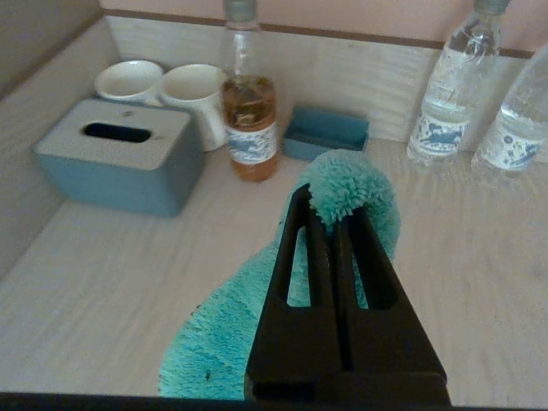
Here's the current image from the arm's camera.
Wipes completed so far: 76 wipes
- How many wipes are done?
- So far, 76 wipes have been completed.
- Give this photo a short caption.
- Gripper holding a turquoise cloth
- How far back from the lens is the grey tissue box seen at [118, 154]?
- 42.5cm.
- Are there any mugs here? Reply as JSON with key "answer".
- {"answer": "yes"}
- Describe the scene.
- A black gripper holds a fluffy turquoise cloth above a pale wood-grain surface. Behind it are a blue-grey tissue box with a light top, two white mugs, a small blue tray and a bottle of amber liquid. Two clear bottles with blue and white labels stand on the right.
